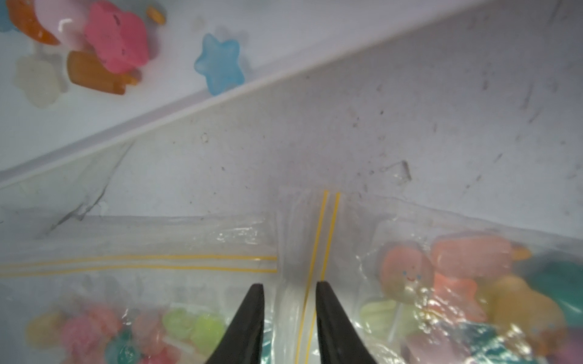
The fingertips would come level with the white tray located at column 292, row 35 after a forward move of 3.3 cm.
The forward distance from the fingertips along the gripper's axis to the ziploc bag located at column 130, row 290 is 1.7 cm.
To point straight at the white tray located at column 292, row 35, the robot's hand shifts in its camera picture up.
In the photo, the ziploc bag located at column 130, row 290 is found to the left of the gripper.
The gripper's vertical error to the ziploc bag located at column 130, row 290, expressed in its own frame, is 2.1 cm down.
